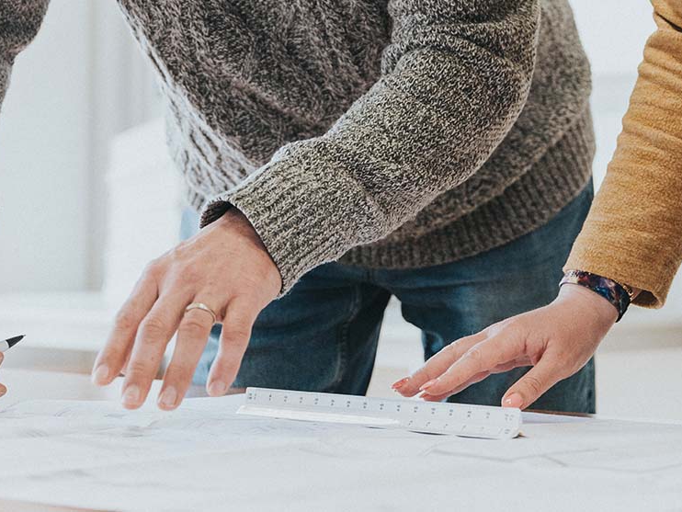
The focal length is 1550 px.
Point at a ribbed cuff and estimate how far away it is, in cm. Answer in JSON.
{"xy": [290, 218], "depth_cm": 117.0}
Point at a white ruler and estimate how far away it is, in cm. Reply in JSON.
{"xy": [384, 414], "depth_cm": 120.9}
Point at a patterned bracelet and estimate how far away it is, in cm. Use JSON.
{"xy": [600, 289], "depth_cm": 131.1}
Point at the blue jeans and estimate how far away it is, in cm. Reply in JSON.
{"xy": [427, 299], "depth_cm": 156.6}
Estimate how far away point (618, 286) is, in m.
1.316
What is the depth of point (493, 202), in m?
1.526
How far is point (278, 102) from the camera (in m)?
1.446
